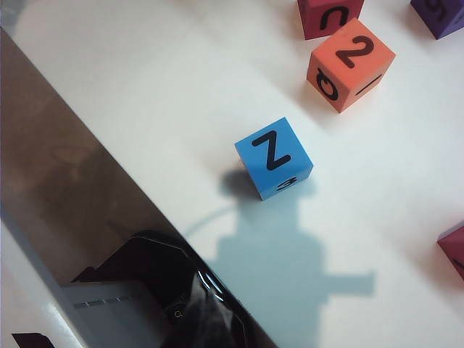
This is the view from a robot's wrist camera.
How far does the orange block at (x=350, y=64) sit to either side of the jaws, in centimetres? right: 10.2 cm
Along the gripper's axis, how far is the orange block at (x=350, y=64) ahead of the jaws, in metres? roughly 0.231 m
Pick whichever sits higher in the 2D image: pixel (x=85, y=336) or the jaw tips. the jaw tips
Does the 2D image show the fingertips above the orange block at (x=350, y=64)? no
